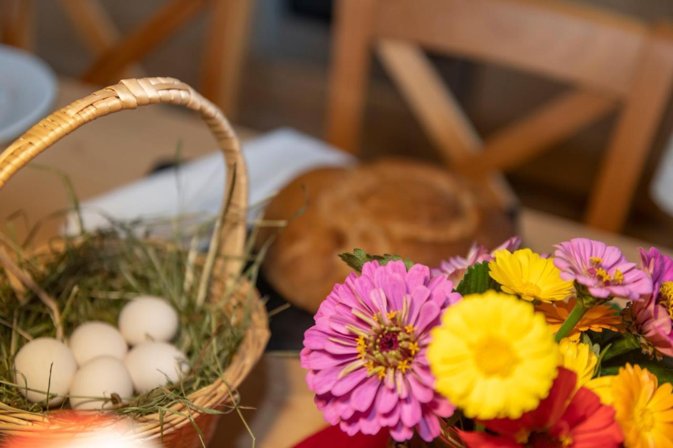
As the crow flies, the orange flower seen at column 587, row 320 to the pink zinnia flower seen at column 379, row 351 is 5 inches.
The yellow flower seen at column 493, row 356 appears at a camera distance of 19 inches.
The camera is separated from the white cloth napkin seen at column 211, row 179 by 41 inches.
